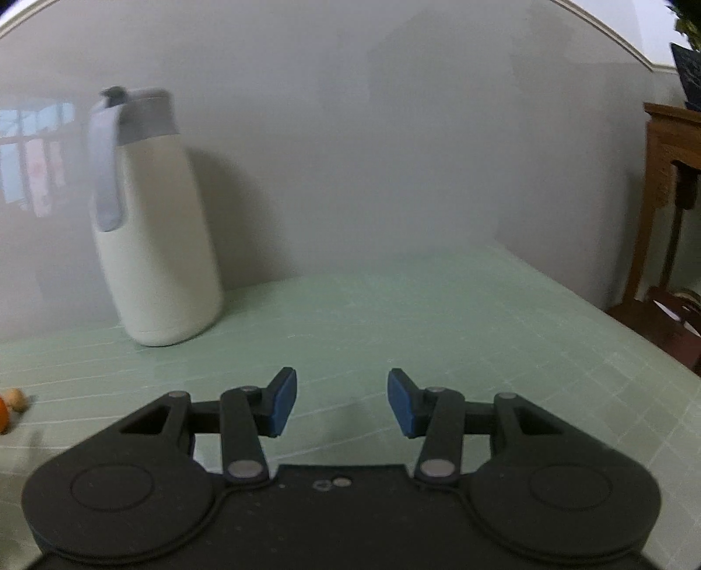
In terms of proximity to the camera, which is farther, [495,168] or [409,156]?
[495,168]

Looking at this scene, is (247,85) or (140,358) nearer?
(140,358)

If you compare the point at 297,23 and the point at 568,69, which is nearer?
the point at 297,23

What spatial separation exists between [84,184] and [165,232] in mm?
208

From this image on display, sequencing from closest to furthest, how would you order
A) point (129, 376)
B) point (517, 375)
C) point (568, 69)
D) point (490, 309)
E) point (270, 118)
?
point (517, 375) < point (129, 376) < point (490, 309) < point (270, 118) < point (568, 69)

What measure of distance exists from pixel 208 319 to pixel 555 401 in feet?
1.074

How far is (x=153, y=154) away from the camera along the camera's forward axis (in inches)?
9.14

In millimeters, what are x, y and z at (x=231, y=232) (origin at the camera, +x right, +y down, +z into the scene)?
(-143, -84, 396)

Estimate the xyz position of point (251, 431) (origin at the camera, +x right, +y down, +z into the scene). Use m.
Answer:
(-0.022, 0.032, 0.071)

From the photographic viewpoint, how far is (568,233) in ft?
1.832

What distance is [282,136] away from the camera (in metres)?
0.364

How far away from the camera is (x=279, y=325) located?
326 millimetres

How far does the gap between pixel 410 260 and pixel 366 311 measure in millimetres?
149

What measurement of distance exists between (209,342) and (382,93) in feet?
1.214

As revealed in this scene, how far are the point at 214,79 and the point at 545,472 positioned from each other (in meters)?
0.444

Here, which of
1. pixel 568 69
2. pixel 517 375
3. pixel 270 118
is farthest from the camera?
pixel 568 69

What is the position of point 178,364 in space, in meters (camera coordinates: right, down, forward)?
(-0.154, 0.062, 0.273)

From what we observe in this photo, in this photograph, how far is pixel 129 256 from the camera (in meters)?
0.251

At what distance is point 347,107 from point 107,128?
290mm

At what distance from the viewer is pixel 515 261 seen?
16.92 inches

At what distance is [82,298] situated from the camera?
0.366m

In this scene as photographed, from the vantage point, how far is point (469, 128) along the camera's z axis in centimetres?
41.9

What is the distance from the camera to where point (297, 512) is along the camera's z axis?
4.6cm
